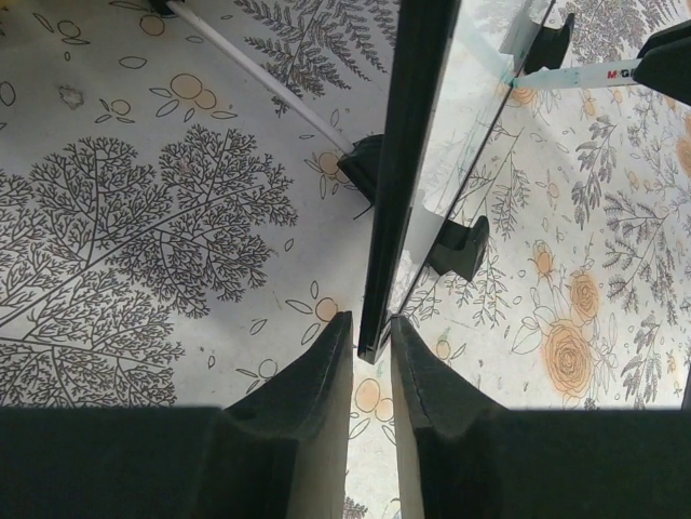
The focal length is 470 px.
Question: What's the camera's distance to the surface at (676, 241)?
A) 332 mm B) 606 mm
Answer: A

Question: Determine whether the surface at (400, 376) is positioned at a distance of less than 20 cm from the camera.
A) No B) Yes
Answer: B

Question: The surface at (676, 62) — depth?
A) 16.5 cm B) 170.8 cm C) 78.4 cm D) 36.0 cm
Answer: A

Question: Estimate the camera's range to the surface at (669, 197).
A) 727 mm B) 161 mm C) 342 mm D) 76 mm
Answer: C

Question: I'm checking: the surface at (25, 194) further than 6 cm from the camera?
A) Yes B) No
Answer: A

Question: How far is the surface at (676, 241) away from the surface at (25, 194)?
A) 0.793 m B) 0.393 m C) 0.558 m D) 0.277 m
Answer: B

